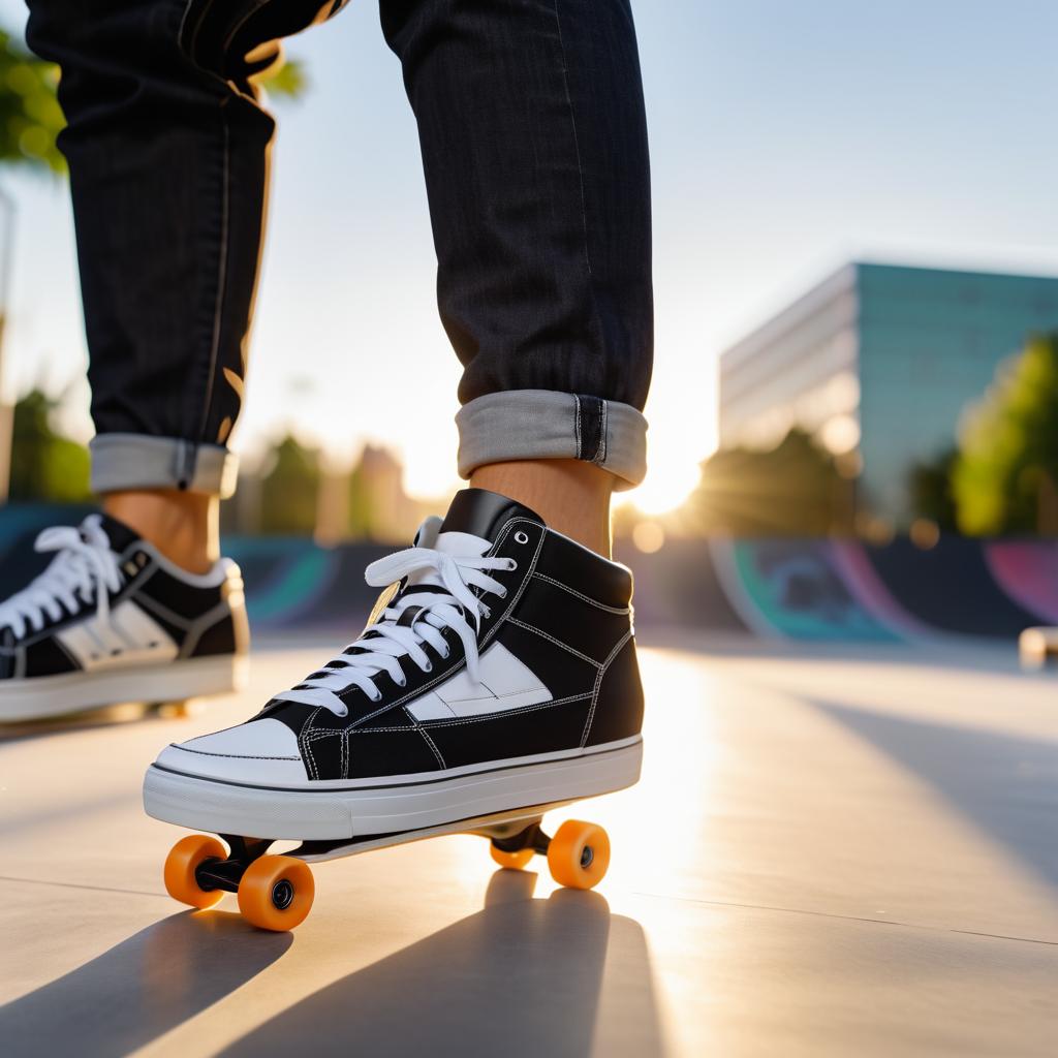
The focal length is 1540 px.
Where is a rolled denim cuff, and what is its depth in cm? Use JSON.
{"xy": [554, 432], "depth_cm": 95.9}
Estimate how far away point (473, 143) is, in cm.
98.4
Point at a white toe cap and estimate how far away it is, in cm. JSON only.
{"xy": [240, 754], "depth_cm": 83.3}
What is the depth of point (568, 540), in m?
0.962
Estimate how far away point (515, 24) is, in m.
0.976
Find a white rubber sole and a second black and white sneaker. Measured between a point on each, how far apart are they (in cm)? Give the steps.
White rubber sole: pixel (389, 795), depth ≈ 85.7 cm
Second black and white sneaker: pixel (436, 696), depth ≈ 90.2 cm
Offset in the image plane ≈ 5.5 cm
Depth offset = 90.2 − 85.7 = 4.5 cm
Distance = √(offset in the image plane² + depth offset²) = √(5.5² + 4.5²) = 7.1 cm
